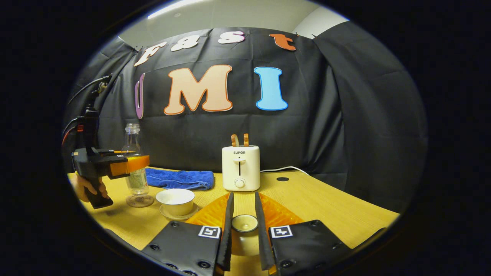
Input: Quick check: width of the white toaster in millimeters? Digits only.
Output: 127
